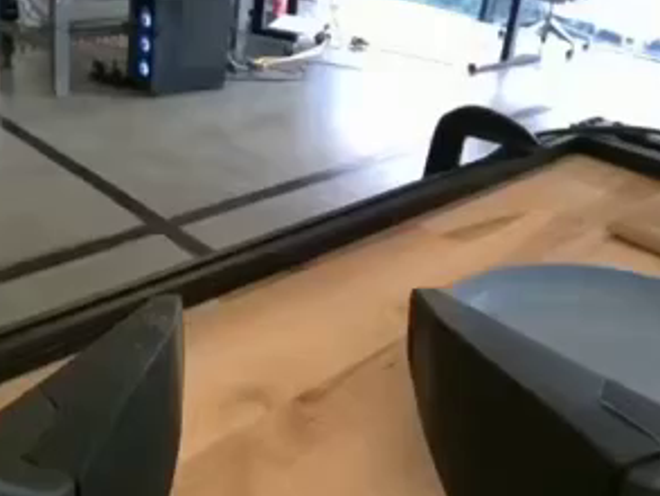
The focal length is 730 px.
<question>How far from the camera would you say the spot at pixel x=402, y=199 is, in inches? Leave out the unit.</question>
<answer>23.4</answer>
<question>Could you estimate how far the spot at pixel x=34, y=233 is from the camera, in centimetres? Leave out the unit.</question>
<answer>205.4</answer>
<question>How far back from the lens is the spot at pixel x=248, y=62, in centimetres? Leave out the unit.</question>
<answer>367.1</answer>
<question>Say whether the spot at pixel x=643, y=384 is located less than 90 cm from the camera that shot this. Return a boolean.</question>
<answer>True</answer>
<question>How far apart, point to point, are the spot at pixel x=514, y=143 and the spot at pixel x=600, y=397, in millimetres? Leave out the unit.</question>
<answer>669</answer>
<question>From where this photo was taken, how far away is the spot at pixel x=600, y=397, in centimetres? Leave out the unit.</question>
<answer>7.7</answer>
